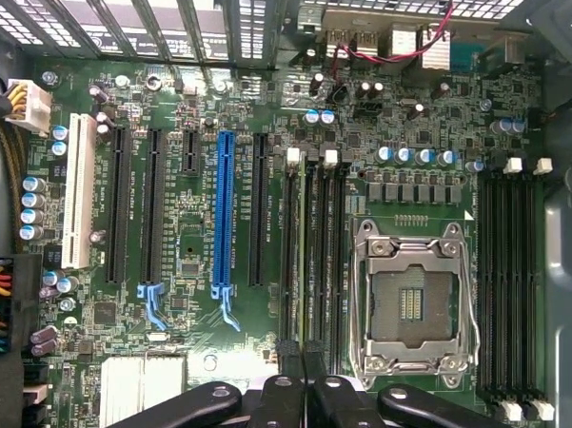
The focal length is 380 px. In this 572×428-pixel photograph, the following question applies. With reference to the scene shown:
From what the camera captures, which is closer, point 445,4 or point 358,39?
point 445,4

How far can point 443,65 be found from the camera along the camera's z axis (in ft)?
0.698

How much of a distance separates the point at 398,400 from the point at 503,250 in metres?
0.189

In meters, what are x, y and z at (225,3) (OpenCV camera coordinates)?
(-0.027, -0.094, 0.165)

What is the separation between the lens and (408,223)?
0.236m

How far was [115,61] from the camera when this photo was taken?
224 millimetres

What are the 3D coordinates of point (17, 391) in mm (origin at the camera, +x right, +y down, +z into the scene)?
(-134, 89, 184)

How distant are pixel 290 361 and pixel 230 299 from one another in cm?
10.7

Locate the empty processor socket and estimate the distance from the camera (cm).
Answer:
(411, 299), 23.1 cm

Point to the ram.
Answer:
(302, 255)

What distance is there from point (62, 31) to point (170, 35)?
0.056 metres

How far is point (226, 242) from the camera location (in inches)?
8.57

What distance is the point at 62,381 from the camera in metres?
0.212

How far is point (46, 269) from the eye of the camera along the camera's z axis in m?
0.211

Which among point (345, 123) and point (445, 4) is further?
point (345, 123)

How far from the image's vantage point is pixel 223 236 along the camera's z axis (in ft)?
0.715

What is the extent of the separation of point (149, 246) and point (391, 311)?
15.0cm

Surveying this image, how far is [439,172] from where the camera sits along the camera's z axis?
0.786 ft
